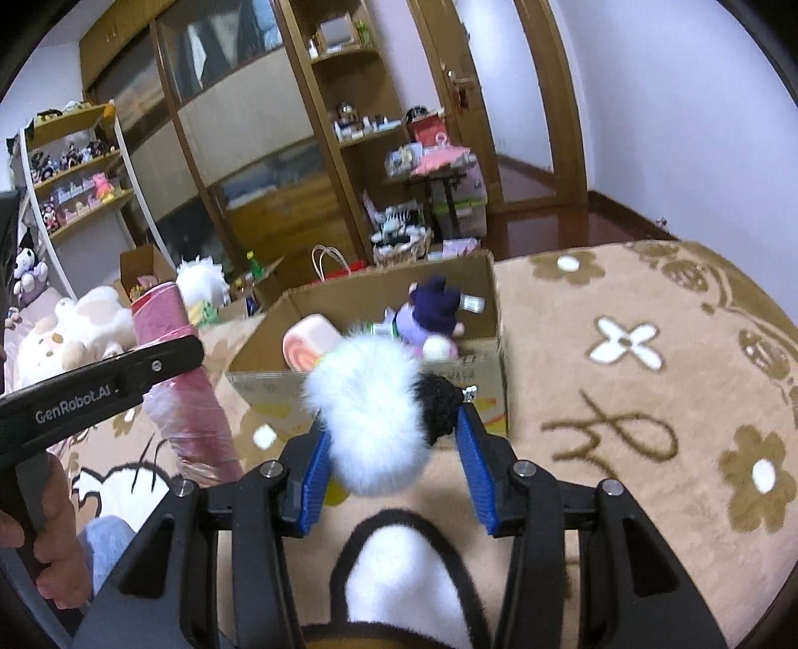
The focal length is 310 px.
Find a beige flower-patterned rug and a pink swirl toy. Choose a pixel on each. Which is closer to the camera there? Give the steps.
Beige flower-patterned rug: at (649, 400), depth: about 20.7 cm
Pink swirl toy: at (309, 345), depth: about 32.0 cm
Depths: 20.7 < 32.0
Closer: beige flower-patterned rug
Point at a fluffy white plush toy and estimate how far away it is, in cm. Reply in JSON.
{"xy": [369, 405], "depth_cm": 9.6}
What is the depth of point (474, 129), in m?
1.54
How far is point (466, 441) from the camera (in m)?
0.10
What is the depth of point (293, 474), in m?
0.08
